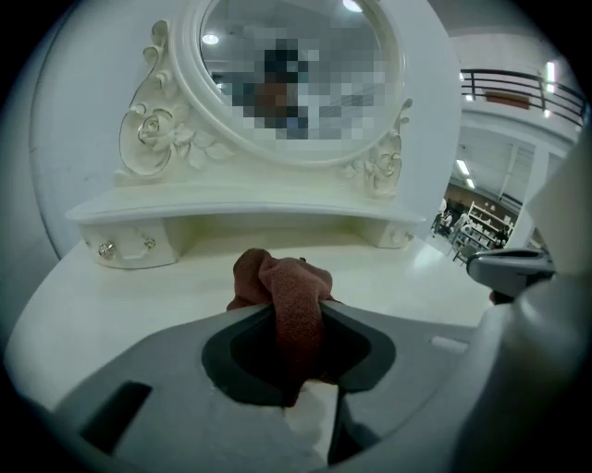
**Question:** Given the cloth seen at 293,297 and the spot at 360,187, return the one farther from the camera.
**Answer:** spot at 360,187

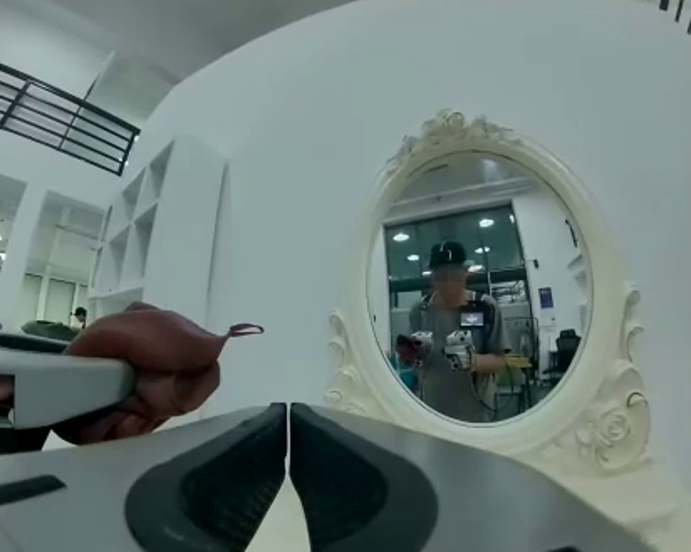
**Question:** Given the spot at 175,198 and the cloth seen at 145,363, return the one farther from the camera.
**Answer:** spot at 175,198

